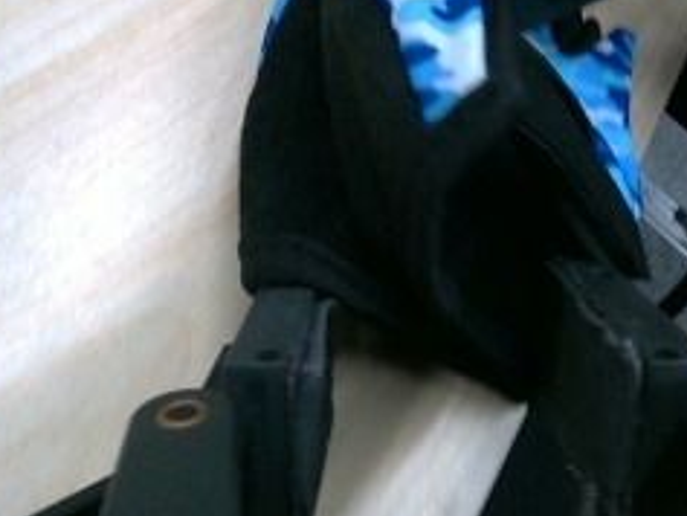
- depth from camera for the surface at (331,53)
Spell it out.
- one hundred one millimetres
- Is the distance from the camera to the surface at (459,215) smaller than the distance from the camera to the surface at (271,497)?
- no
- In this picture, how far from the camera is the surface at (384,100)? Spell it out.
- eighty-nine millimetres
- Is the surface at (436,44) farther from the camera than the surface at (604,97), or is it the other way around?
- the surface at (604,97)
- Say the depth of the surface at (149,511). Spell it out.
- fifty-four millimetres
